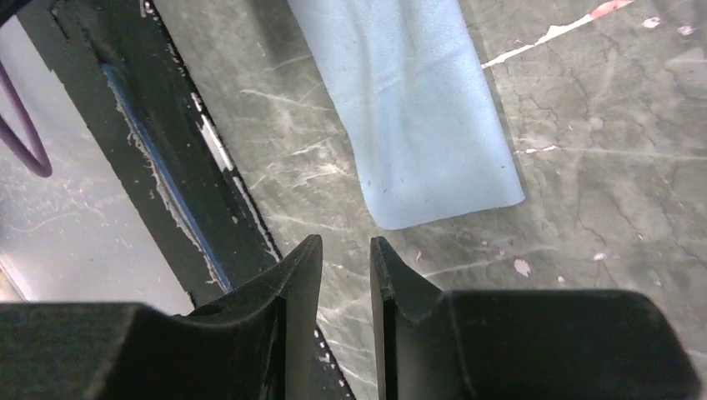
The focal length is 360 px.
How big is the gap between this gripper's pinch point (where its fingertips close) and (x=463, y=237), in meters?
0.054

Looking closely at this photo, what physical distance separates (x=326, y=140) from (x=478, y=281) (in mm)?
98

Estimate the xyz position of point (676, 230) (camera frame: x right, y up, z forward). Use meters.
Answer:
(0.110, -0.011, 0.124)

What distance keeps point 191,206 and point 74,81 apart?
0.392 feet

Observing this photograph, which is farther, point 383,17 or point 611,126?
point 383,17

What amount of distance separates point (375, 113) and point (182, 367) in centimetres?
13.3

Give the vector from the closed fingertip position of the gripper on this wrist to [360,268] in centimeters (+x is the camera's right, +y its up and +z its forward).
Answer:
(0.6, -2.0, 4.9)

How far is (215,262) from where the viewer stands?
256 mm

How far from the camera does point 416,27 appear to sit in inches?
5.42

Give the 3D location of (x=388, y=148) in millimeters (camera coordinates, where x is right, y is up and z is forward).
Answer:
(13, 22, 163)

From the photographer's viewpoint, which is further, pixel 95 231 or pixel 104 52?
pixel 95 231

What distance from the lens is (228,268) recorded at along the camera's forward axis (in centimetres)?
25.4

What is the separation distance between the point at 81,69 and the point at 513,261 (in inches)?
11.34

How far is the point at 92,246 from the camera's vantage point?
34.1 centimetres

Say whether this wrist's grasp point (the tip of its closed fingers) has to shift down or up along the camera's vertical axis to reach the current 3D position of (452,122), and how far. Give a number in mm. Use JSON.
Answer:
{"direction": "up", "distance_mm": 49}

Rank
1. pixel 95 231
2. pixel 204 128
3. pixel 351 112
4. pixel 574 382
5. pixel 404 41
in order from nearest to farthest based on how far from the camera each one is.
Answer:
pixel 574 382 < pixel 404 41 < pixel 351 112 < pixel 204 128 < pixel 95 231

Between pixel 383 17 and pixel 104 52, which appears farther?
pixel 104 52

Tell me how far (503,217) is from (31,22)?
326 millimetres

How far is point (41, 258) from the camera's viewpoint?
42.0cm

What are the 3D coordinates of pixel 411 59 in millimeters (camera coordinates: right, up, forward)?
(20, 55, 143)

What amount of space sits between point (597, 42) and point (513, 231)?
7.4 cm

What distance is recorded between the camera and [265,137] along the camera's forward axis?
0.194 m

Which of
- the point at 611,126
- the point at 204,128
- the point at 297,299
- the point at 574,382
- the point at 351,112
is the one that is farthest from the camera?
the point at 204,128

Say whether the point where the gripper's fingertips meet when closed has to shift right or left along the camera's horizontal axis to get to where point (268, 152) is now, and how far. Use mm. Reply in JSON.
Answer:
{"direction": "left", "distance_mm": 44}

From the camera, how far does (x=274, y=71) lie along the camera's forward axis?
0.175m

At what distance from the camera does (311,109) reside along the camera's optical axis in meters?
0.174

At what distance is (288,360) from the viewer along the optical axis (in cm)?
8.5
